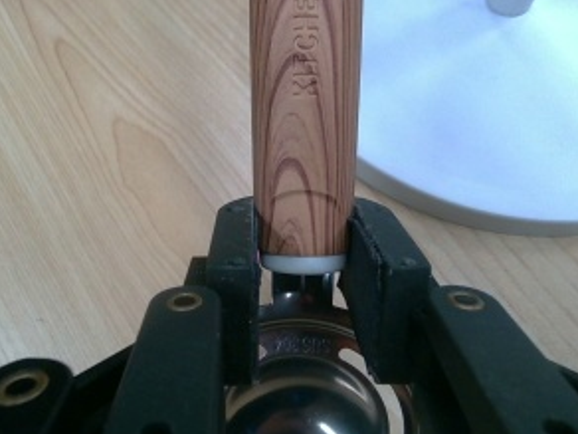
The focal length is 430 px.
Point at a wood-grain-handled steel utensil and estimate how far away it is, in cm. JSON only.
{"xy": [305, 94], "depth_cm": 9.0}
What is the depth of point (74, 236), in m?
0.164
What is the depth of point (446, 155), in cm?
15.7
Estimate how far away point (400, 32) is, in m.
0.181
